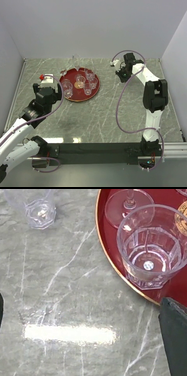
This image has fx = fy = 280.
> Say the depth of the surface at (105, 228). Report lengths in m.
0.406
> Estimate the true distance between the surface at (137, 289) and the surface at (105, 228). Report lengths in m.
0.110
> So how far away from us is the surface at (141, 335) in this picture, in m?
0.360
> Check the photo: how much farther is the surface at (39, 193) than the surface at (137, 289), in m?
0.066
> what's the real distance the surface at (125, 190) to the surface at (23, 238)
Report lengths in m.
0.168
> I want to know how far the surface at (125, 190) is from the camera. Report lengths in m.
0.419
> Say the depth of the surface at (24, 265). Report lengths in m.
0.402
